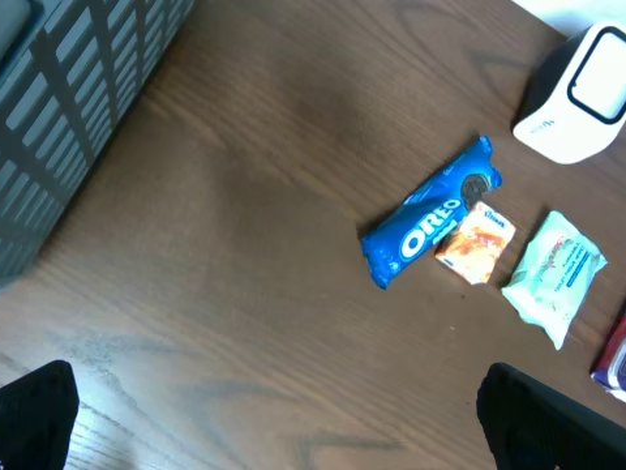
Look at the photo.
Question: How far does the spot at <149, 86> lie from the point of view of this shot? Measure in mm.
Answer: Around 387 mm.

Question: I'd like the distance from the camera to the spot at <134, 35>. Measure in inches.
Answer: Around 9.7 in.

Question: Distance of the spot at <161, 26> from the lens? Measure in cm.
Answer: Around 28.9 cm.

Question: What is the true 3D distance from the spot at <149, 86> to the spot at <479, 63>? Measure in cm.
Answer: Around 37.4 cm.

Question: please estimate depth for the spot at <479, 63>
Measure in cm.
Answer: Around 51.1 cm.

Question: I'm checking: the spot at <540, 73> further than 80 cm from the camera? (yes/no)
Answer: No.

